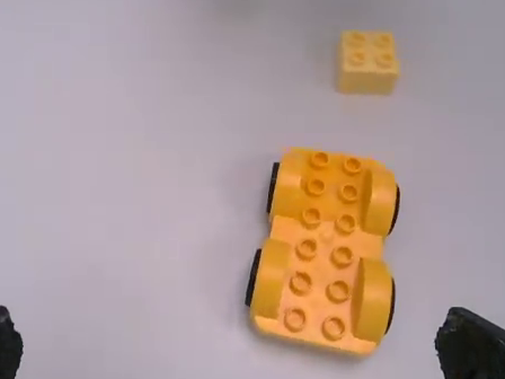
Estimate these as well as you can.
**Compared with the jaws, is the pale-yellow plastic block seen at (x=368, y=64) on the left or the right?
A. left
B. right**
B. right

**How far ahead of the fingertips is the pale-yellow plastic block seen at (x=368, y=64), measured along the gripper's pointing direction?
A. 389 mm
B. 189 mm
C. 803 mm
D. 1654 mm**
B. 189 mm

